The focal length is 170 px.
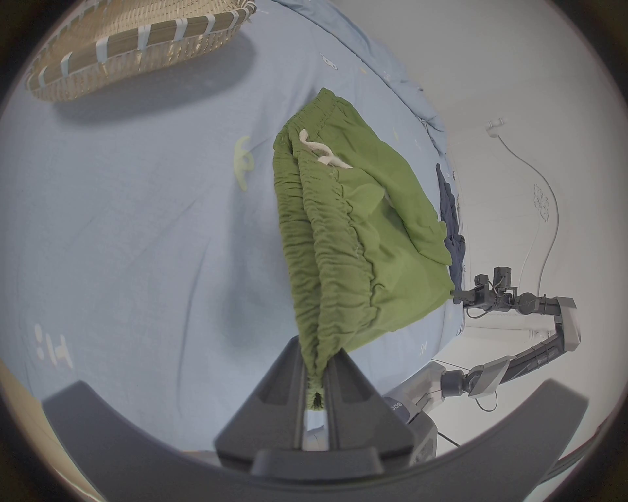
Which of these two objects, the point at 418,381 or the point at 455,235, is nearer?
the point at 418,381

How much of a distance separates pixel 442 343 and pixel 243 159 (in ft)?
2.497

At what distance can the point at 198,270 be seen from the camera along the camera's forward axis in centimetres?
10.8

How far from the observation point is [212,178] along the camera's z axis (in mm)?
118

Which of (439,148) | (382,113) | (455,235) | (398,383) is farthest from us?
(439,148)

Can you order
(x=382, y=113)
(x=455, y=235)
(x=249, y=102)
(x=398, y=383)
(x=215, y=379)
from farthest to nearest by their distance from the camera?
(x=455, y=235)
(x=382, y=113)
(x=398, y=383)
(x=249, y=102)
(x=215, y=379)

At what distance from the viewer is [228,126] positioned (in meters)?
0.125

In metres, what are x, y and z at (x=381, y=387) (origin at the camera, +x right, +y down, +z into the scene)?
(0.114, 0.239, 0.234)

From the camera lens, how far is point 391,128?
345 millimetres

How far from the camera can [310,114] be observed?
0.169 m

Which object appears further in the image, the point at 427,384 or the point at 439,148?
the point at 439,148

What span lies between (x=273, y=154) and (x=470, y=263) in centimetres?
113.3

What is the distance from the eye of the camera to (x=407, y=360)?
29.5cm

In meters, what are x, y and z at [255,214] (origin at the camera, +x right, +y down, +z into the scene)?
(-0.052, -0.032, 0.139)

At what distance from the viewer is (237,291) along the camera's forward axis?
125 mm

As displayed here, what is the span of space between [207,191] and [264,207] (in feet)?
0.164

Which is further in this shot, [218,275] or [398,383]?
[398,383]

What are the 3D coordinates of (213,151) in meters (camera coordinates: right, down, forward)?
(-0.088, -0.085, 0.118)

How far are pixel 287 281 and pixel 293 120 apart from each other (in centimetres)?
17.1

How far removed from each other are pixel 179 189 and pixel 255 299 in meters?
0.106

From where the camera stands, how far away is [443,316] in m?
0.477

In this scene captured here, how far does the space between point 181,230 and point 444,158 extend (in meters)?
1.303

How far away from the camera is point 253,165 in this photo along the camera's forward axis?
0.459ft
